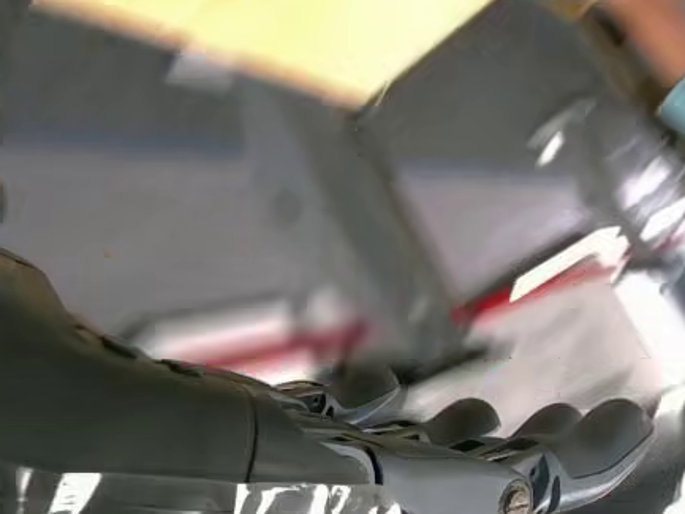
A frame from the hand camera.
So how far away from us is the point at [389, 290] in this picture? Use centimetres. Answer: 151.9
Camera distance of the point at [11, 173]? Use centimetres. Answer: 204.0
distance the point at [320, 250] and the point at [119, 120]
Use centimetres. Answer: 79.2
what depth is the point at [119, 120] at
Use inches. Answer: 79.9
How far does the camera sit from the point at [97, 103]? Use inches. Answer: 75.7
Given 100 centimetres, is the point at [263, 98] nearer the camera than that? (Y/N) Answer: N.
